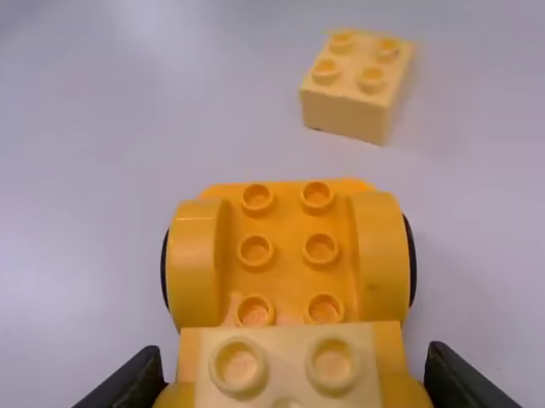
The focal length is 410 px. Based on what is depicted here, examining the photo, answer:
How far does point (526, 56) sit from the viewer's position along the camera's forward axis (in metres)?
0.156

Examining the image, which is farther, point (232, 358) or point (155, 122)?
point (155, 122)

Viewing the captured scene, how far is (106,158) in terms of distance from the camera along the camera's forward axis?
0.163 metres

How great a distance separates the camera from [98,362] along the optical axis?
117 mm

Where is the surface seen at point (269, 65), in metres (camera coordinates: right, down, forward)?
(-0.001, -0.060, 0.178)

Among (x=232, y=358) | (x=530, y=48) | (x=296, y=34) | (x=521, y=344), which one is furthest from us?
(x=296, y=34)

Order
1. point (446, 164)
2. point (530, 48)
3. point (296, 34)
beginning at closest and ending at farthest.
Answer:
point (446, 164)
point (530, 48)
point (296, 34)

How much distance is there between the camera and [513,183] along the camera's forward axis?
12.6 centimetres

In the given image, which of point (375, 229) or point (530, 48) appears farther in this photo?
point (530, 48)

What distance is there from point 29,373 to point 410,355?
0.108m

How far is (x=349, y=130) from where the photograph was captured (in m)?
0.146

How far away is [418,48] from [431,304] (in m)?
0.113

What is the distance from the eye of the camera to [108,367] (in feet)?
0.380

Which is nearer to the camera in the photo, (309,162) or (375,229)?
(375,229)

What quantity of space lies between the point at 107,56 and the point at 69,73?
0.019 metres

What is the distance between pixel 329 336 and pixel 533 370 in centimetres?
6.1

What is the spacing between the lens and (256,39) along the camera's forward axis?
0.190 metres

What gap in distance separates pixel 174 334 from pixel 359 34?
0.123 meters

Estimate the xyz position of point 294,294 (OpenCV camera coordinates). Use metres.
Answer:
(0.005, 0.020, 0.090)

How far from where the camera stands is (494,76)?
0.153 meters

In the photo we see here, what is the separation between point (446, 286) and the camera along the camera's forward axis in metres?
0.112

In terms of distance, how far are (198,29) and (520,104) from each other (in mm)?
148

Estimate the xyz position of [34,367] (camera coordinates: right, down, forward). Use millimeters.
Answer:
(-70, 48, 120)
